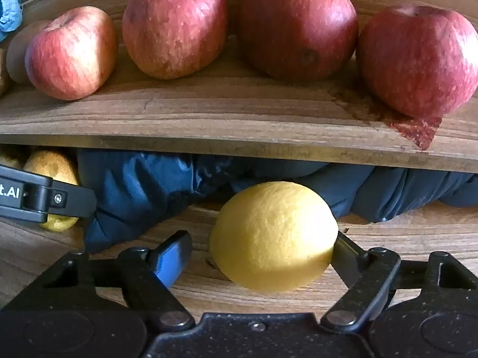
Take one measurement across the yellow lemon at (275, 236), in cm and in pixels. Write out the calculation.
Real size ≈ 5.3 cm
Edge pixels: (215, 222), (333, 250)
Apparent size = √((333 - 215)² + (250 - 222)²) = 121 px
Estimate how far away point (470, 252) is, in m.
0.148
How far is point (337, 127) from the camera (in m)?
0.131
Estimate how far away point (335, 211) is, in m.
0.168
